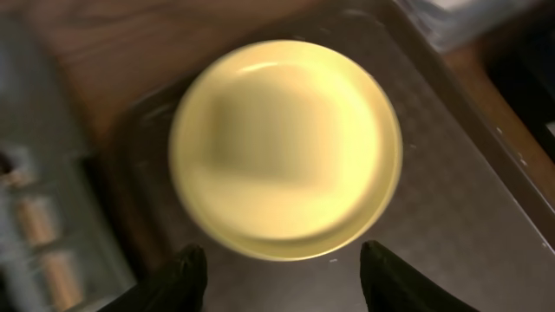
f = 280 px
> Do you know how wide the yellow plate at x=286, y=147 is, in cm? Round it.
Looks like 20 cm.
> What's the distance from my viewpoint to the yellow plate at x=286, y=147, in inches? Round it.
About 10 in.
